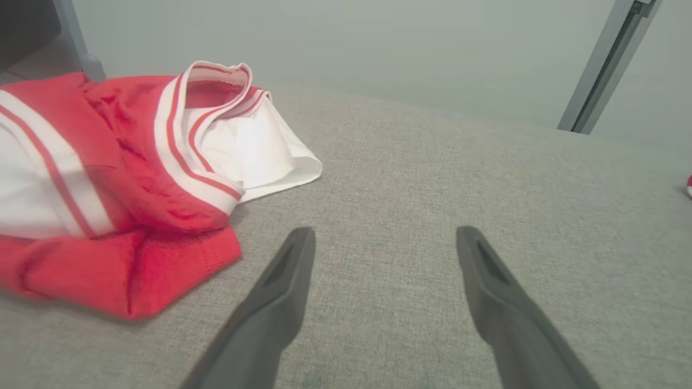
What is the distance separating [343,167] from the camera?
25.7cm

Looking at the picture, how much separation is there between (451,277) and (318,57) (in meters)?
0.56

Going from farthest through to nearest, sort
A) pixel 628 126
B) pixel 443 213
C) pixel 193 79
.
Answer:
pixel 628 126 > pixel 193 79 > pixel 443 213

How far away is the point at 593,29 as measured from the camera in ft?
1.73

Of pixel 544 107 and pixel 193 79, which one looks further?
pixel 544 107

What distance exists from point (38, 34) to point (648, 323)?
184.7 centimetres

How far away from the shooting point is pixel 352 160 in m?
0.27

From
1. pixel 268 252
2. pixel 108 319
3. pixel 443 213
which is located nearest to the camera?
pixel 108 319

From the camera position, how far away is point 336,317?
0.538 feet

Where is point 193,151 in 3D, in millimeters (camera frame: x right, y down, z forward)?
(-90, -26, 226)

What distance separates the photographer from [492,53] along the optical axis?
1.922 feet

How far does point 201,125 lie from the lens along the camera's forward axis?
25.2cm

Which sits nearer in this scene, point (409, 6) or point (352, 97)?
point (352, 97)

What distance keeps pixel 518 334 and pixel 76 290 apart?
0.17 m

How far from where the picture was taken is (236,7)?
0.63 metres

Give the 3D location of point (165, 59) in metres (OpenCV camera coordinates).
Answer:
(-0.343, -0.258, 0.719)

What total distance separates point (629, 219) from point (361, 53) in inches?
20.31

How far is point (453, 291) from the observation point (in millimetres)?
176

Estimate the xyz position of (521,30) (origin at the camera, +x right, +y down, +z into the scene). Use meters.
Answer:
(0.289, -0.271, 0.553)

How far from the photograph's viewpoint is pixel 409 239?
7.97 inches

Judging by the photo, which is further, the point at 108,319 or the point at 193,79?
the point at 193,79

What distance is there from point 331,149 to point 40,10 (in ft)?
5.38
